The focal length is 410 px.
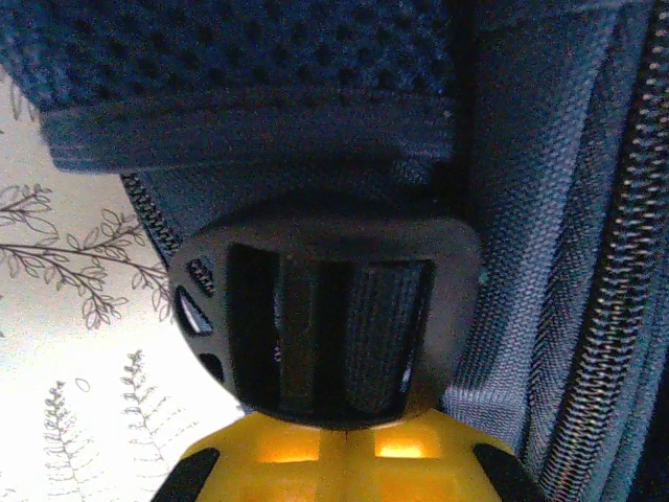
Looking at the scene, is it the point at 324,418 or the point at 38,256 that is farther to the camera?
the point at 38,256

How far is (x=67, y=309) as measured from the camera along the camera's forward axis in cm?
10.6

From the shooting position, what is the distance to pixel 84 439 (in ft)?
0.369

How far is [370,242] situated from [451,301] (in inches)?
0.64

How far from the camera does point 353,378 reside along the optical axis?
64 mm

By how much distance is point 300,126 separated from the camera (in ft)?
0.214

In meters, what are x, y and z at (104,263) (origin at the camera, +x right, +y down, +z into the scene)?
(-0.063, 0.003, 0.109)

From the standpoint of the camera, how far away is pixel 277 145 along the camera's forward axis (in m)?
0.066

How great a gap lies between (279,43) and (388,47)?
0.017 meters

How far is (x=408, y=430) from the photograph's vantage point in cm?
7.2

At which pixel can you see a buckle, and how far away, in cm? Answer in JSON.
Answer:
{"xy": [329, 314], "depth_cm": 6.0}

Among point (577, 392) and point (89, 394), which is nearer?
point (577, 392)

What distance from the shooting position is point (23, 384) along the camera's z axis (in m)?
0.102

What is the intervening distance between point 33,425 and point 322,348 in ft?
0.304

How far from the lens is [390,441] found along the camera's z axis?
0.233 feet

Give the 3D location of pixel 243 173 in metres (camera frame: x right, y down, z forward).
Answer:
(-0.016, -0.013, 0.068)

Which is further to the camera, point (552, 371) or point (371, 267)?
point (552, 371)
